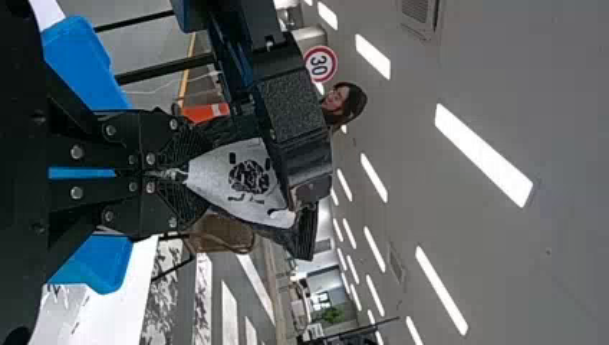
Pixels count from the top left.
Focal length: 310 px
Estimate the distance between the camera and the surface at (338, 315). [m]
7.97
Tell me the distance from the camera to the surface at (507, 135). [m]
2.35
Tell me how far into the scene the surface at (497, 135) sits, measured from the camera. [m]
2.46
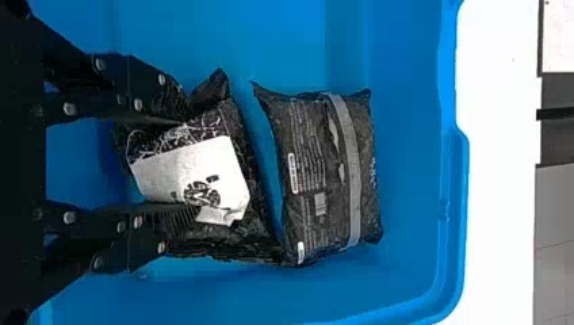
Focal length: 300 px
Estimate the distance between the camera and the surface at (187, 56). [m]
0.21
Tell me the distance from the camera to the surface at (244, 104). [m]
0.22
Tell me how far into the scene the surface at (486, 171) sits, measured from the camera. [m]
0.27
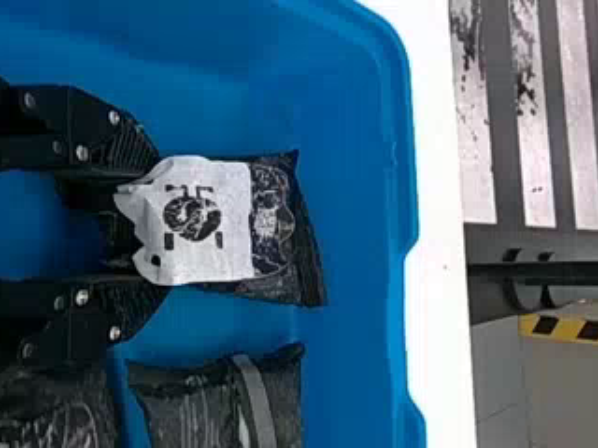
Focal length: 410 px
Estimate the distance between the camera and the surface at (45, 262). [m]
0.17
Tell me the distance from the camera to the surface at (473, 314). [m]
1.68
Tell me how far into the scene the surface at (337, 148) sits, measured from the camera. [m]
0.23
